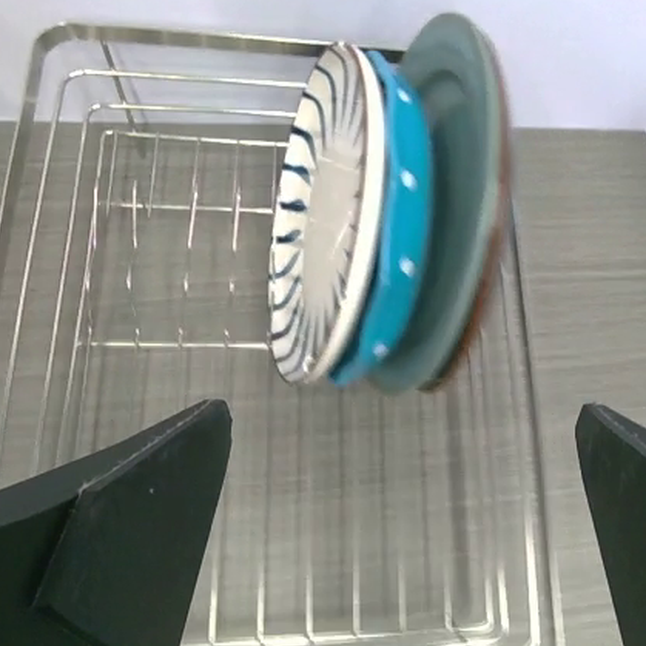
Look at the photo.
* **the grey-green plate @ (447, 62) side relative to gripper (left/right):** Right.
* **axial distance tip to the grey-green plate @ (447, 62):** 23.7 cm.
* **the rack @ (380, 566) L/R:** Left.
